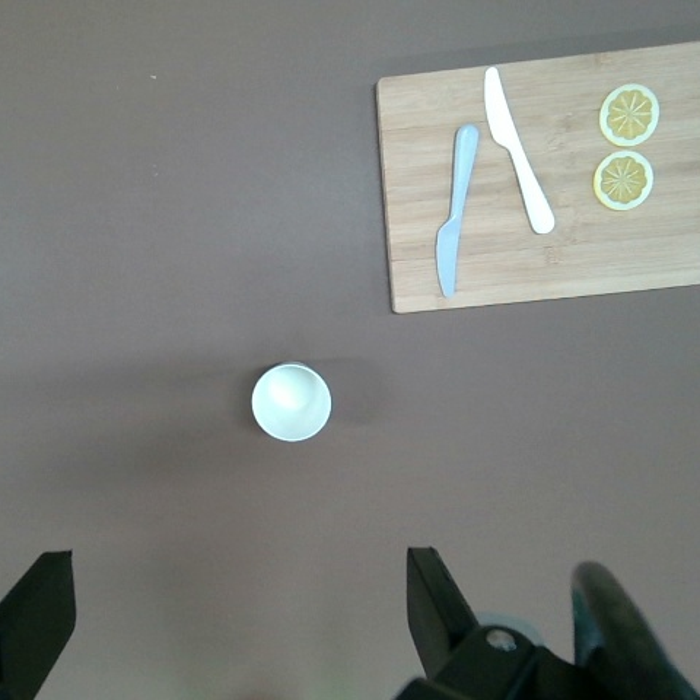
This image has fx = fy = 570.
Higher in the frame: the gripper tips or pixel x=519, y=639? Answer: the gripper tips
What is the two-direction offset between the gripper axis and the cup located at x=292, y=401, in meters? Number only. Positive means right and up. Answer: [0.031, -0.044]
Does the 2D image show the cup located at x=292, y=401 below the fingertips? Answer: no
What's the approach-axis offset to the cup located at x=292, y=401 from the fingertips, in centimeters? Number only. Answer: 43.6
